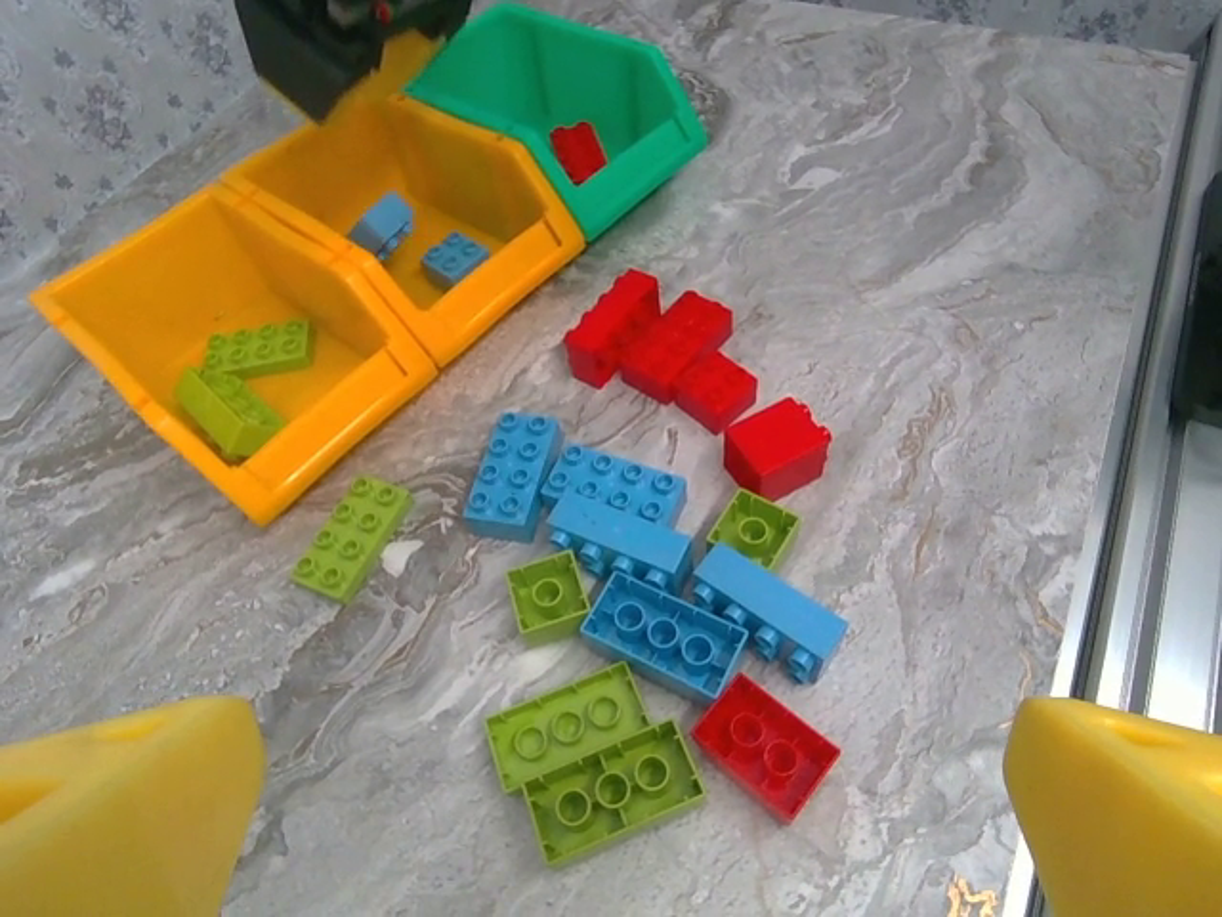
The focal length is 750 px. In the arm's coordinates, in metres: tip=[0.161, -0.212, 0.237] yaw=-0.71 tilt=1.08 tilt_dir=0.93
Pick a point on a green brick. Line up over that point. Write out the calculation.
Green brick: pixel (596, 711)
Spot straight below the gripper: (702, 911)
Offset right in the image ≈ -0.040 m
Offset up in the image ≈ 0.071 m
Image right, in the arm's axes = (cos(yaw), sin(yaw)) = (cos(-0.71), sin(-0.71)) = (0.758, -0.652)
Image up, in the arm's axes = (-sin(yaw), cos(yaw)) = (0.652, 0.758)
Move = offset right × image right + offset up × image up = -0.040 × (0.758, -0.652) + 0.071 × (0.652, 0.758) = (0.016, 0.080) m
Goal = tip + move = (0.161, -0.212) + (0.016, 0.080) = (0.177, -0.132) m
Distance to move = √(0.016² + 0.080²) = 0.082 m
Lined up before moving (within 0.02 m)? 0.082 ≥ 0.02, so no
